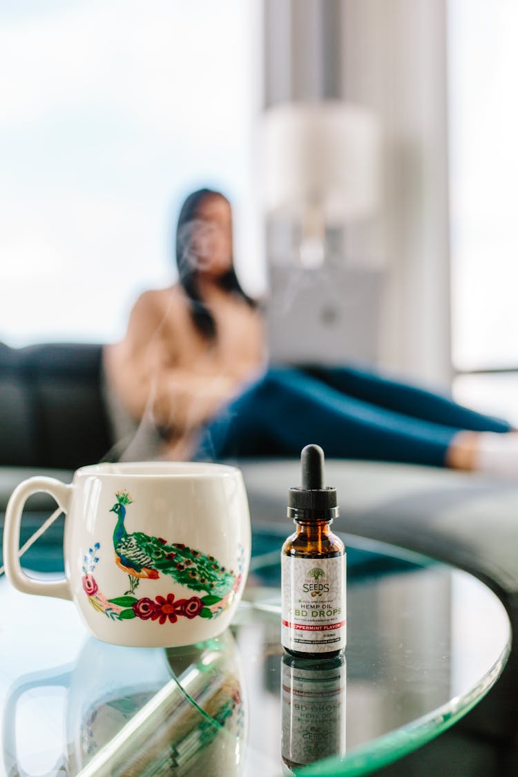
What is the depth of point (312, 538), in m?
0.34
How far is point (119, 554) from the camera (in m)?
0.34
